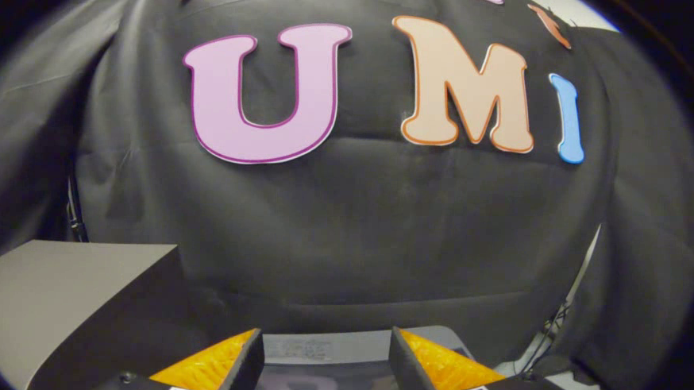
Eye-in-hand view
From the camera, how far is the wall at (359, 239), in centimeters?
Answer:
46.7 cm.
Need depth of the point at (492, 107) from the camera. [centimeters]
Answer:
41.5 cm.
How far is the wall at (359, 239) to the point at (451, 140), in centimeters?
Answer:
26.1 cm.
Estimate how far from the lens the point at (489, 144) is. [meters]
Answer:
0.442 m.
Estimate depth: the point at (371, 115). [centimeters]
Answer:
41.0 cm.
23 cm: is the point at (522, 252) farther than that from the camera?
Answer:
Yes.
